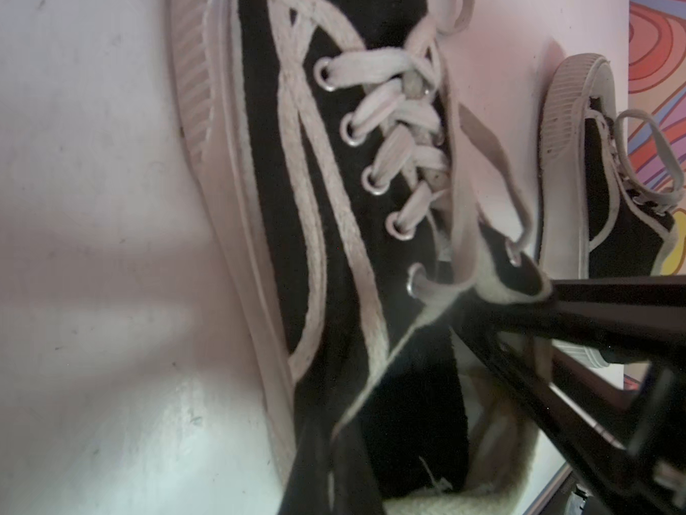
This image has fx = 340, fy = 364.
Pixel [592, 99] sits 278 millimetres from the camera.
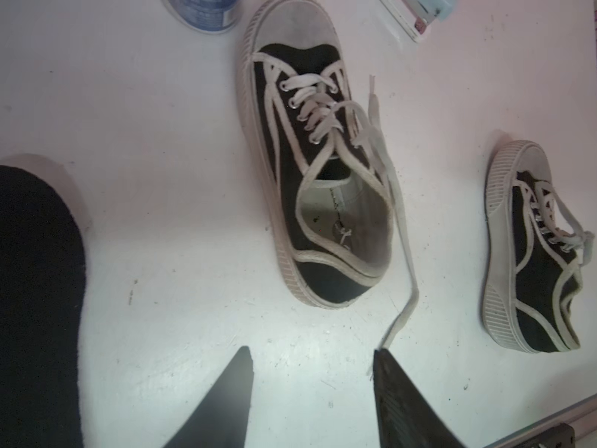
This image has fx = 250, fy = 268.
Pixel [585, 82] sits 420 millimetres from the camera.
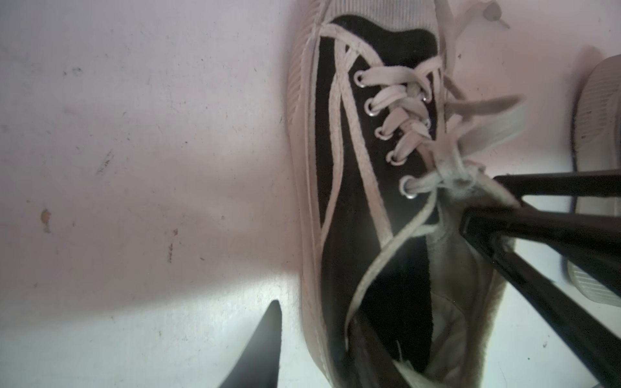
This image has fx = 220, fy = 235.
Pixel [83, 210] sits 110 millimetres from the camera.
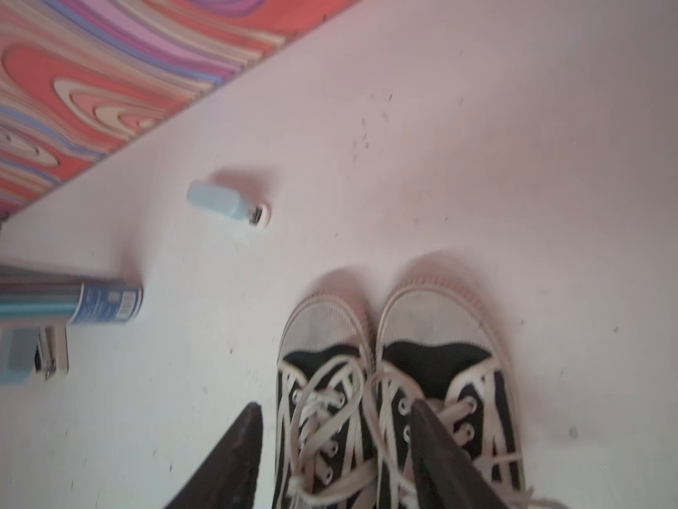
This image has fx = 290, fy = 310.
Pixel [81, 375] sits 399 millimetres from the camera.
